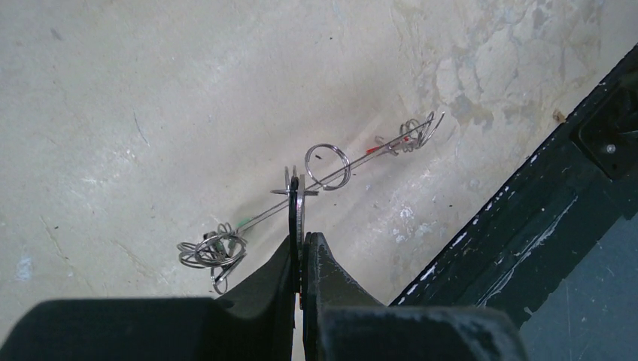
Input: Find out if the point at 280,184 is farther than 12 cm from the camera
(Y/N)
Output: Y
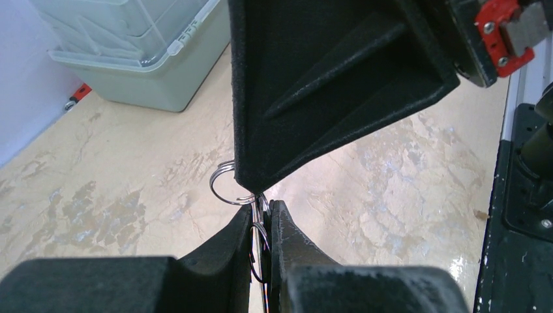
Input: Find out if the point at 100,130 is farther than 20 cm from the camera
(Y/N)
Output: Y
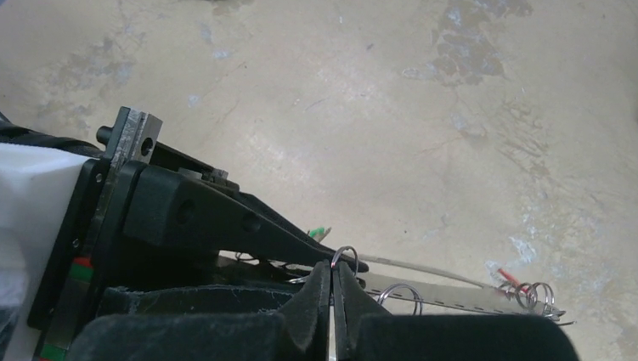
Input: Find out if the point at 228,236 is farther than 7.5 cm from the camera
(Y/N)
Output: Y
